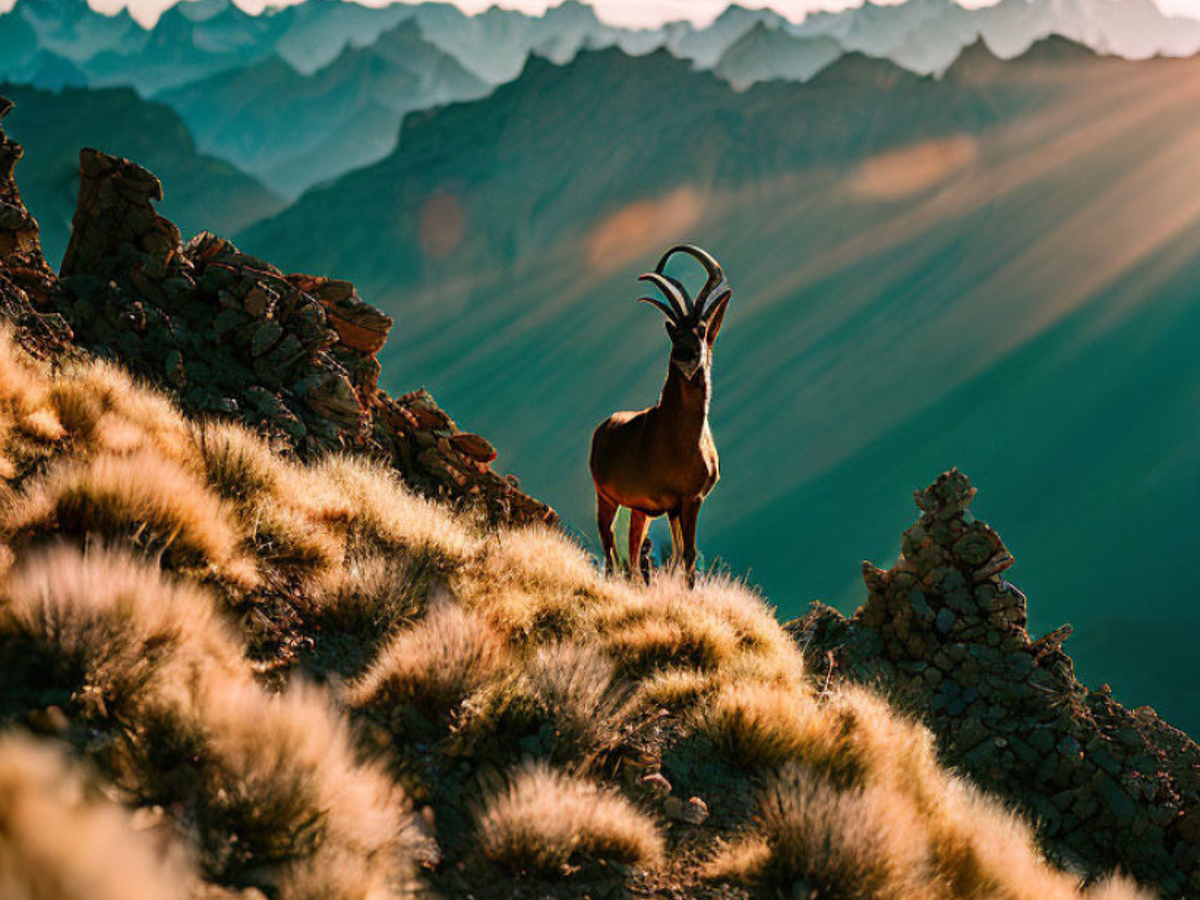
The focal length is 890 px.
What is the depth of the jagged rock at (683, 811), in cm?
487.5
